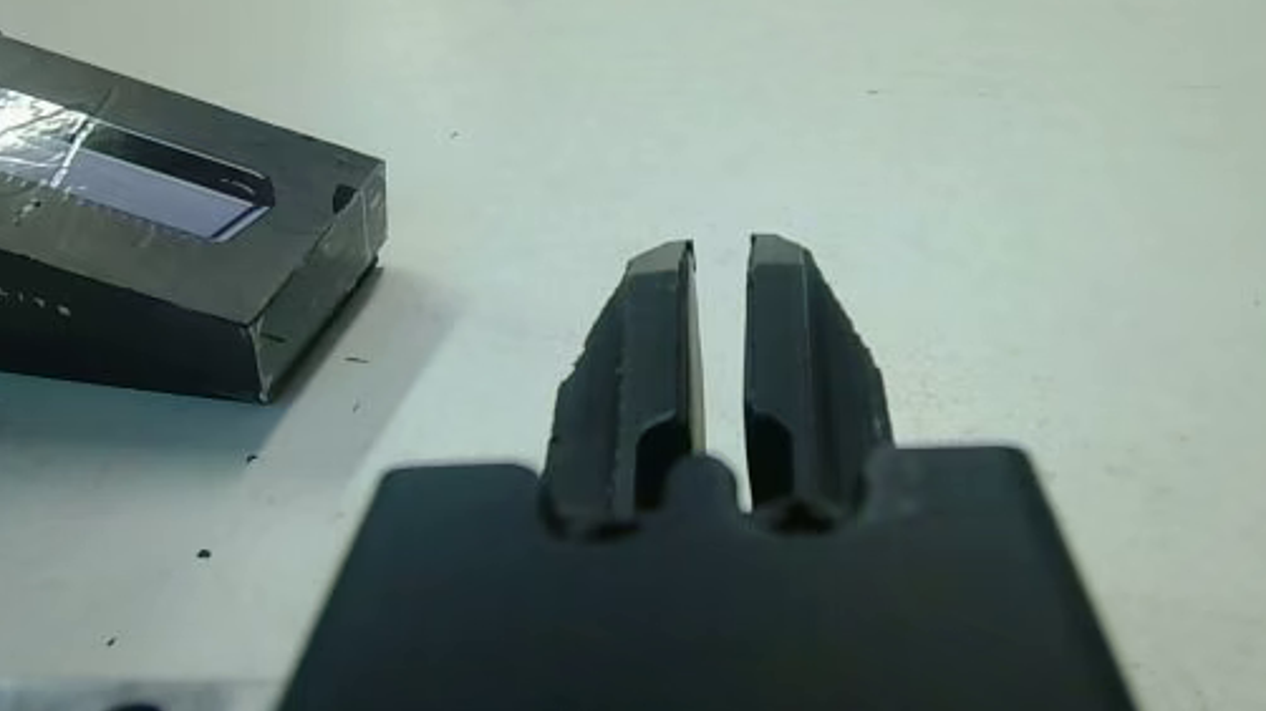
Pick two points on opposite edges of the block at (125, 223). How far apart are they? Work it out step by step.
True size: about 6.8 cm
Edges: (104, 384), (144, 84)
Size in pixels = sqrt((144 - 104)^2 + (384 - 84)^2) = 303 px
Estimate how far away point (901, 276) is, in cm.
18.9
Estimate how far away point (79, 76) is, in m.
0.167
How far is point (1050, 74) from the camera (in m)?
0.276
